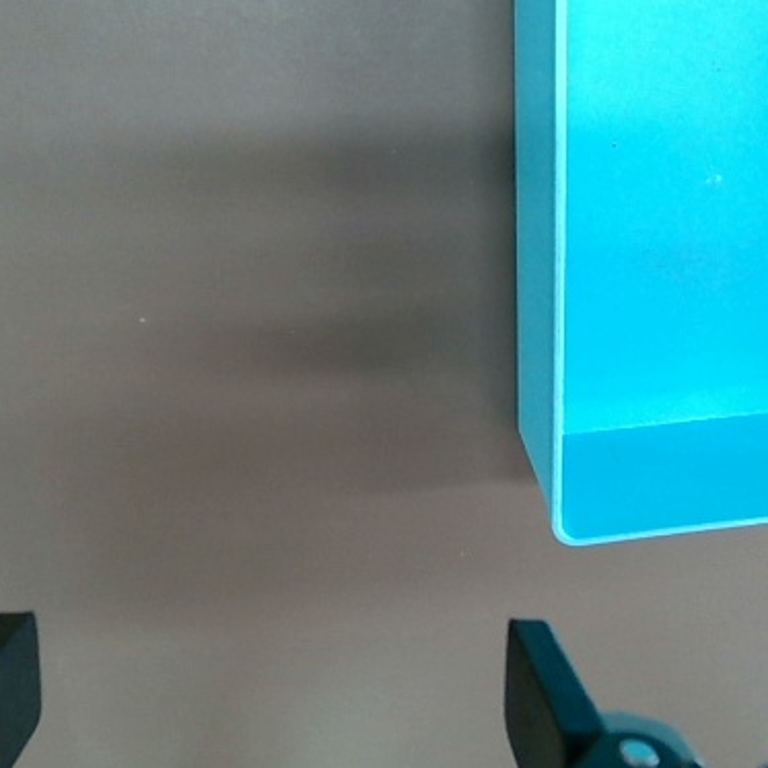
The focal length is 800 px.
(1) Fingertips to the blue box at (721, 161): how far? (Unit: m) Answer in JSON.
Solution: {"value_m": 0.400}
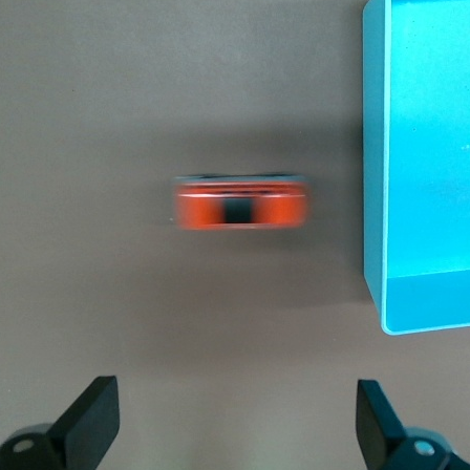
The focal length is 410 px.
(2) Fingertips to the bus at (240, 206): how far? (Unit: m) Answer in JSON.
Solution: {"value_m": 0.268}
